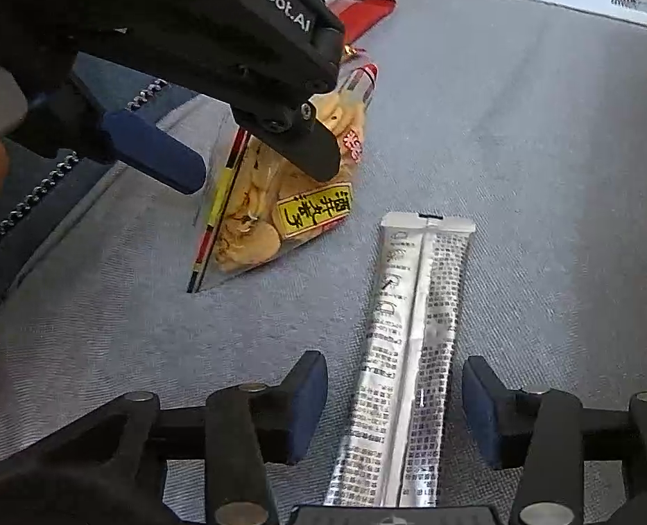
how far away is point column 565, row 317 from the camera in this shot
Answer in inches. 7.2in
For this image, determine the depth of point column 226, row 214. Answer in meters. 0.196m
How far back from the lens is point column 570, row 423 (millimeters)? 77mm
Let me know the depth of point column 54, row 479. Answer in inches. 2.5in
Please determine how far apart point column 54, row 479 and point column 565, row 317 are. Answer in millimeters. 178mm
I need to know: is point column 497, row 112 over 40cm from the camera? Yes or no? No
